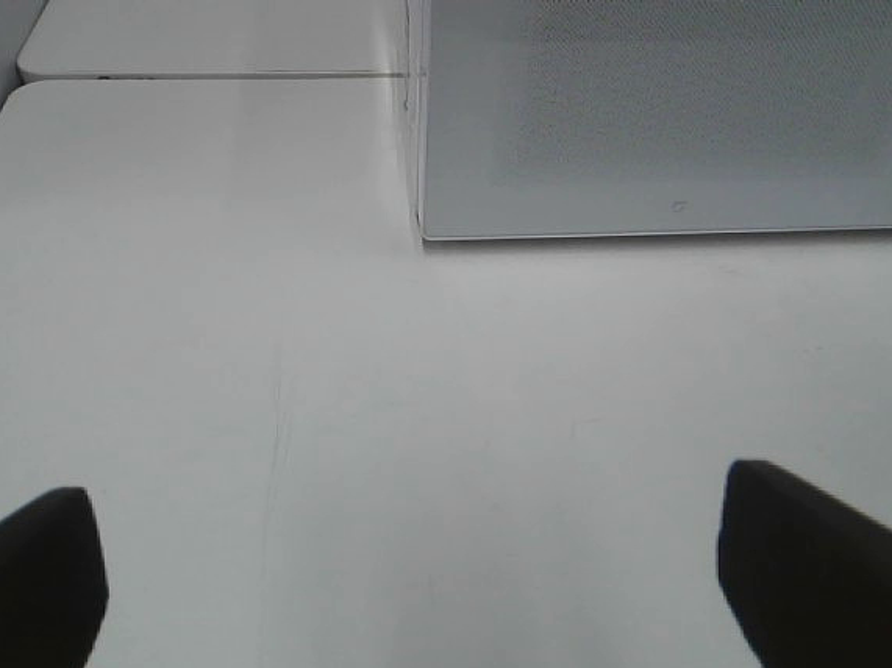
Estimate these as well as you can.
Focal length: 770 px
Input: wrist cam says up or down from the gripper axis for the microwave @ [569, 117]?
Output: Up.
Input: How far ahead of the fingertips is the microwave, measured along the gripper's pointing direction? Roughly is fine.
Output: 412 mm.
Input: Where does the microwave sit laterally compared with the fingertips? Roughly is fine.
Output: Right 104 mm.
